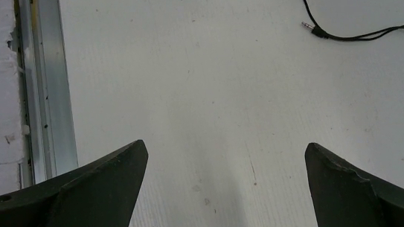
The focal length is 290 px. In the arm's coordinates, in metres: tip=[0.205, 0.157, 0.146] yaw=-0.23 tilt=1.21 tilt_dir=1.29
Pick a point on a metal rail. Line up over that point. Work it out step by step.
Metal rail: at (44, 68)
Going straight down, the gripper lands at: (210, 178)
Error right in the image: about -0.169 m
Error up in the image: about 0.102 m
Image right, in the arm's axes = (cos(yaw), sin(yaw)) = (cos(-0.23), sin(-0.23)) = (0.974, -0.228)
Image up, in the arm's axes = (-sin(yaw), cos(yaw)) = (0.228, 0.974)
Move = error right * image right + error up * image up = -0.169 * (0.974, -0.228) + 0.102 * (0.228, 0.974) = (-0.141, 0.138) m
New position = tip + move = (0.205, 0.157) + (-0.141, 0.138) = (0.064, 0.295) m
Length of the move = sqrt((-0.141)^2 + 0.138^2) = 0.197 m
Already lined up (within 0.02 m)? 0.197 >= 0.02, so no
